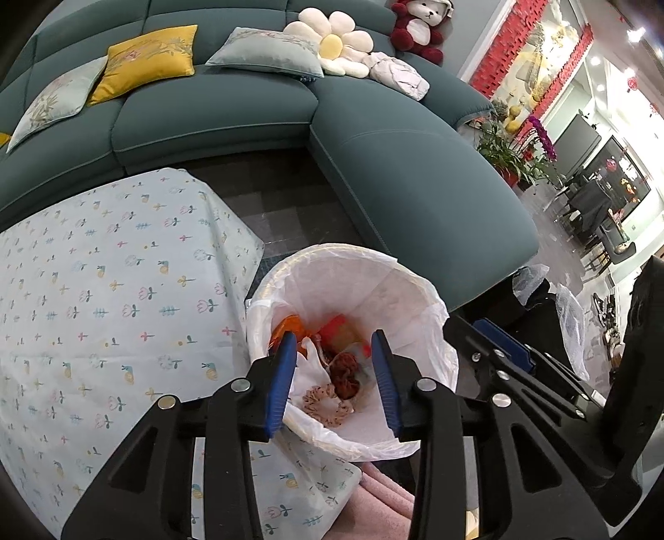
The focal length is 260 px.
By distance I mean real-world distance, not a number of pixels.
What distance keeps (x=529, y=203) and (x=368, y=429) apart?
10.145ft

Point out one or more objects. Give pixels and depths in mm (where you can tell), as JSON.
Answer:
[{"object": "dark red scrunchie", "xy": [345, 374], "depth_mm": 350}, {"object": "teal corner sofa", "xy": [394, 166], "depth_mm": 590}, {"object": "pale floral cloth", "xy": [104, 299]}, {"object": "white bag", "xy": [419, 287], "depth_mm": 328}, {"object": "pale pink scrunchie", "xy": [324, 405], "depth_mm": 338}]

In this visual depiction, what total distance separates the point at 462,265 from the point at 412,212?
162mm

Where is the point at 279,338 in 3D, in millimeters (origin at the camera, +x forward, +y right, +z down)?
(397, -87, 110)

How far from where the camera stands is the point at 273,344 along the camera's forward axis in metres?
0.391

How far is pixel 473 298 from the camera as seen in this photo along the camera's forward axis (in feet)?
1.838

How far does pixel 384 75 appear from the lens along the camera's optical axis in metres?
1.001

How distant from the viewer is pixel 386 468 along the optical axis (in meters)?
0.554

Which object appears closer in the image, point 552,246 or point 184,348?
point 184,348

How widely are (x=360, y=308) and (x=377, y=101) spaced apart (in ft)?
2.705

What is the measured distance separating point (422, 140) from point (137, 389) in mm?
898

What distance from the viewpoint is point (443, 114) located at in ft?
3.503

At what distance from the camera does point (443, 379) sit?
0.264 m

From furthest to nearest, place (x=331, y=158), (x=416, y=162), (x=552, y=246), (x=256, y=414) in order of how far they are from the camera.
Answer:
(x=552, y=246)
(x=331, y=158)
(x=416, y=162)
(x=256, y=414)

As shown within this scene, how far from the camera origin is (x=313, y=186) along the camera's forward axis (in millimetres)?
1063

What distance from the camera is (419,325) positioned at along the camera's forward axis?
1.082 ft

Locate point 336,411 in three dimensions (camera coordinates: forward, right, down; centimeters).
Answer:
(33.5, 0.5, 20.8)

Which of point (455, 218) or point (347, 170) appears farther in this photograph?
point (347, 170)
